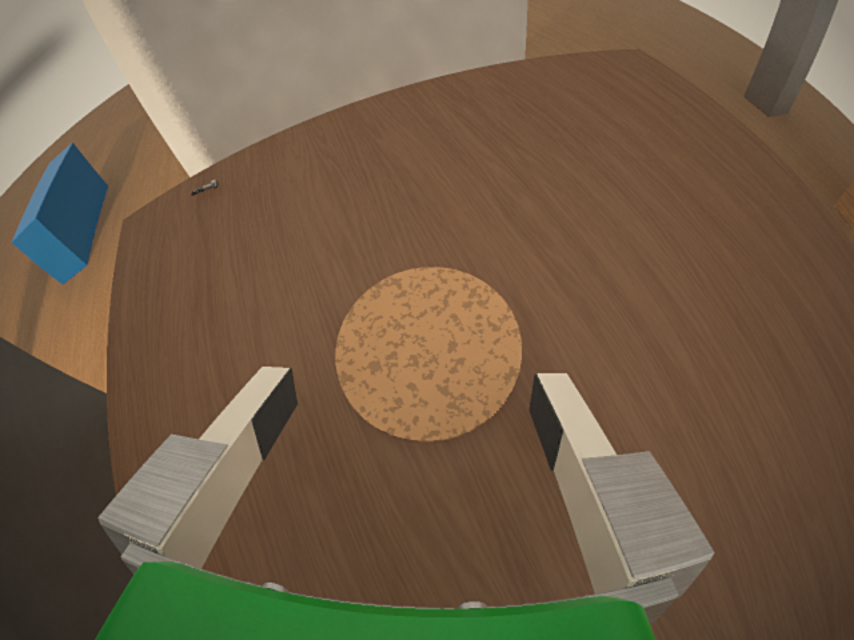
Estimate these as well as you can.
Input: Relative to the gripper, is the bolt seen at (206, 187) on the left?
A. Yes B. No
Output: A. Yes
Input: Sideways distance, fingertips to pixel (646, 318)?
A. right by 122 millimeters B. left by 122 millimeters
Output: A. right by 122 millimeters
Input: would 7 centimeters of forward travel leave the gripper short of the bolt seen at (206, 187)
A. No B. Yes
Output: B. Yes
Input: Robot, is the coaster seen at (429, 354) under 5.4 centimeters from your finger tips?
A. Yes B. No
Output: A. Yes
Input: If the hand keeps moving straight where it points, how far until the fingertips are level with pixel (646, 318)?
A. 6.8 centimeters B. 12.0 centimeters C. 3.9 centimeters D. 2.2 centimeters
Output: C. 3.9 centimeters
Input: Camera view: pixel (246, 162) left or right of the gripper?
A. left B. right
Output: A. left
